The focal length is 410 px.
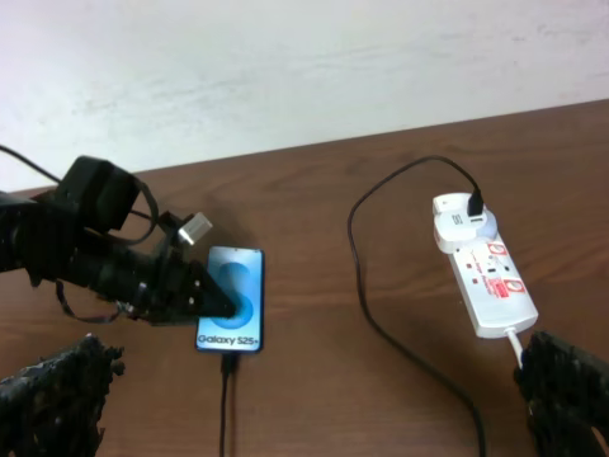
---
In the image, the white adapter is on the right.
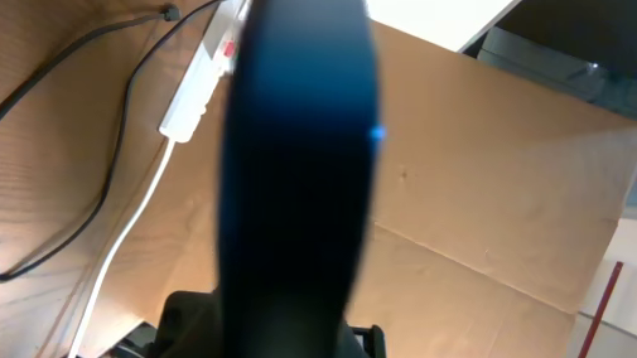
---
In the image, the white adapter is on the left.
